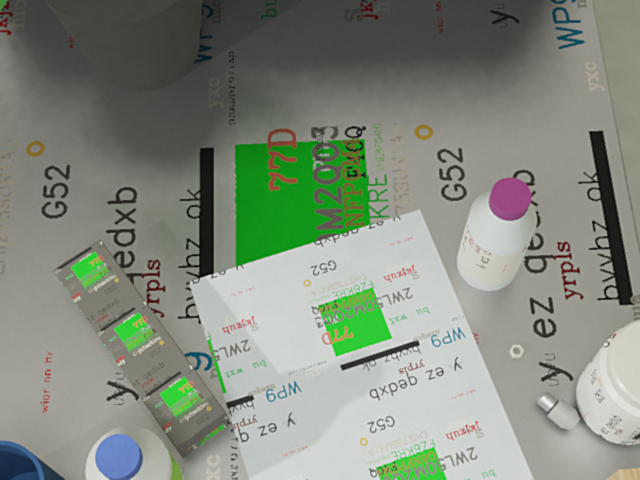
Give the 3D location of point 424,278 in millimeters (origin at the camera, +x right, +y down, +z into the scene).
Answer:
(89, 33, 852)

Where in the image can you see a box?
(142, 348)

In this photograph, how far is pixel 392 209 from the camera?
88.0 cm

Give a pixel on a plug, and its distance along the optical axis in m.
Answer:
(559,410), 0.786 m

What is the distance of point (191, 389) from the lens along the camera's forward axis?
0.777 meters

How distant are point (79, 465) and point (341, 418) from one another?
8.27 inches

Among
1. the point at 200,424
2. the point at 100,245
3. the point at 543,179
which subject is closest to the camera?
the point at 200,424

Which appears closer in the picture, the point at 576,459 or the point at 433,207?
the point at 576,459

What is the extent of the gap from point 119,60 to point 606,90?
0.442 m

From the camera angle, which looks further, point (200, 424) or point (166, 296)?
point (166, 296)

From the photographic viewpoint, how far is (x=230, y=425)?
80.3cm

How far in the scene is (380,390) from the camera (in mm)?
813

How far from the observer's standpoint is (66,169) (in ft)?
2.955

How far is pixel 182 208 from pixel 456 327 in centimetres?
26.0

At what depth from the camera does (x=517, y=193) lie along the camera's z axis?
0.743 m

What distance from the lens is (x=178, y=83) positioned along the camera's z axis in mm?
937

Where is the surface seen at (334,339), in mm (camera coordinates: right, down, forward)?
(12, 82, 831)

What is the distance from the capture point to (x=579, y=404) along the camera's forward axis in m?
0.794

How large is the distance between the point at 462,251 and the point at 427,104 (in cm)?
16.8
